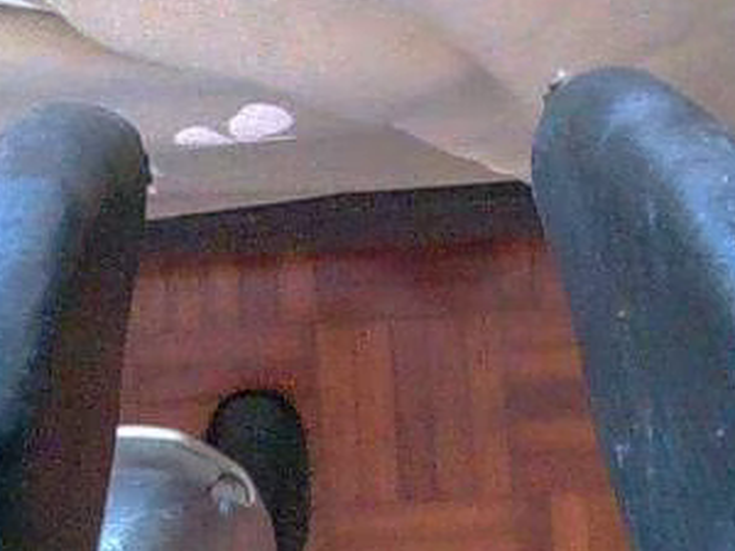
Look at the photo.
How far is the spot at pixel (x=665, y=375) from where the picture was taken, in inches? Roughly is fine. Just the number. 3
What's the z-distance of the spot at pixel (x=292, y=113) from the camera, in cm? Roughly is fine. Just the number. 30
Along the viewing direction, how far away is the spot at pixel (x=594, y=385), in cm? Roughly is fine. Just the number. 9
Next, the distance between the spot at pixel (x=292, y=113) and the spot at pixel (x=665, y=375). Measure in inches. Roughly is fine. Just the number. 9
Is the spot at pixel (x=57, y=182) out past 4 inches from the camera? No
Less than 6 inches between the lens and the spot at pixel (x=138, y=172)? Yes
